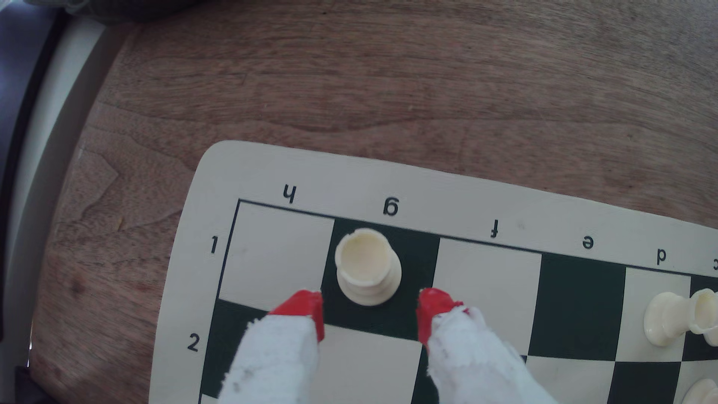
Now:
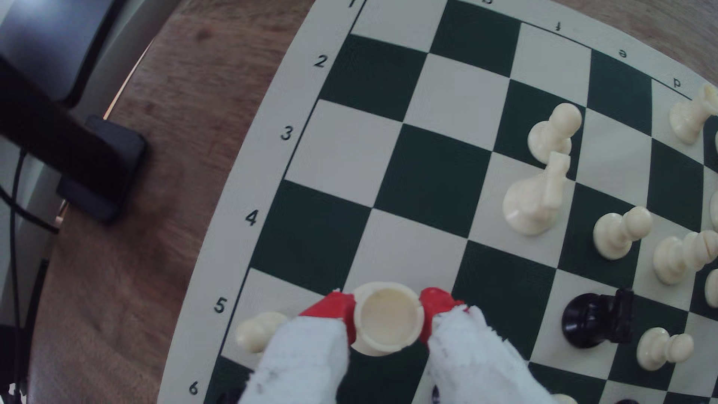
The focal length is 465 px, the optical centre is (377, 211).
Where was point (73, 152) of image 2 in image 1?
out of view
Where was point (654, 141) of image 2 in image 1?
[618, 363]
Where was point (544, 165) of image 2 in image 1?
out of view
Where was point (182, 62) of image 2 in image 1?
[68, 322]
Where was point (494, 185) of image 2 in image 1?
out of view
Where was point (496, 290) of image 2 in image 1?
out of view
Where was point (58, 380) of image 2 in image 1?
out of view
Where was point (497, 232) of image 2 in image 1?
out of view
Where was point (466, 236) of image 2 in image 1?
out of view
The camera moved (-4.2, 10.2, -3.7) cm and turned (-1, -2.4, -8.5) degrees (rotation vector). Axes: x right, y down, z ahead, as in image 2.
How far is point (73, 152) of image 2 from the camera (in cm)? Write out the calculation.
In image 1: out of view, so can't triangulate
Estimated depth ~ 15.4 cm
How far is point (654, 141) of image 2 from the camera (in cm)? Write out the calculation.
In image 1: (618, 363)
Lens distortion: too large to triangulate
Estimated depth ~ 17.8 cm
